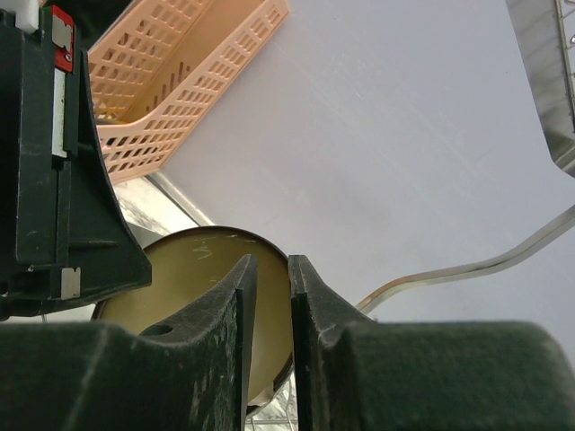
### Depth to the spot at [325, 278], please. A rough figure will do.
about 52cm

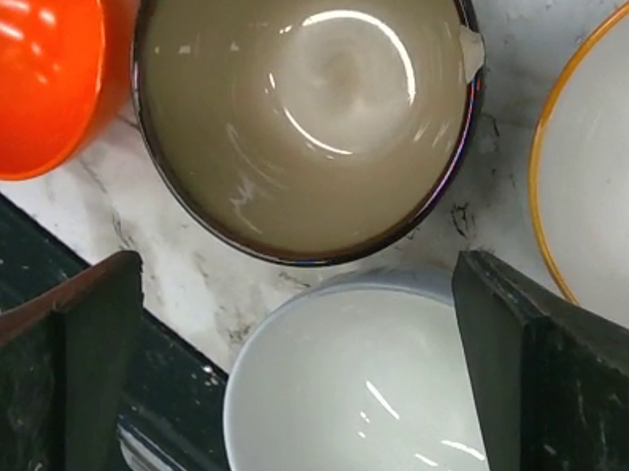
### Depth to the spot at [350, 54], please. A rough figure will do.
about 22cm

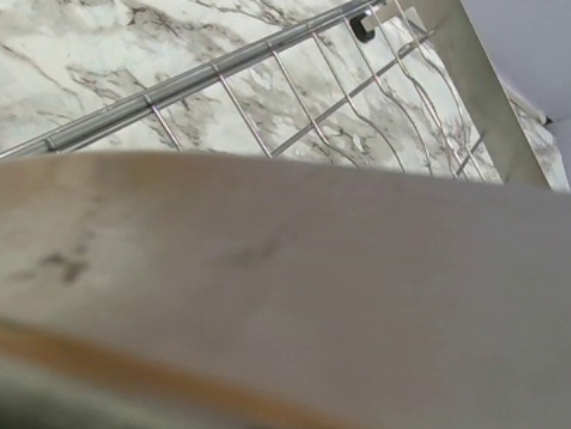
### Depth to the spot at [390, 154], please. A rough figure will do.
about 39cm

